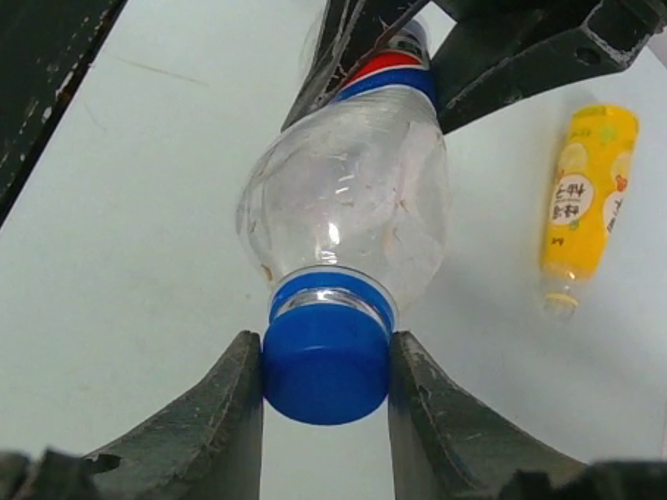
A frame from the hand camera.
Q1. Would the blue cap at <326, 341> lead if the yellow-orange bottle at <595, 158> and the blue cap at <326, 341> got reeled in toward the camera together?
A1. Yes.

Q2. If a sheet were pulled sideways across the picture so it covered the yellow-orange bottle at <595, 158> before the blue cap at <326, 341>, which side would it come from, left or right?
A2. Right.

Q3. If a lamp at the camera lit two equally pale objects, which would get more light, the yellow-orange bottle at <595, 158> or the blue cap at <326, 341>?
A3. The blue cap.

Q4. To slide the yellow-orange bottle at <595, 158> horizontally in the image until it touches the blue cap at <326, 341>, which way does the yellow-orange bottle at <595, 158> move, left or right?
A4. Left.

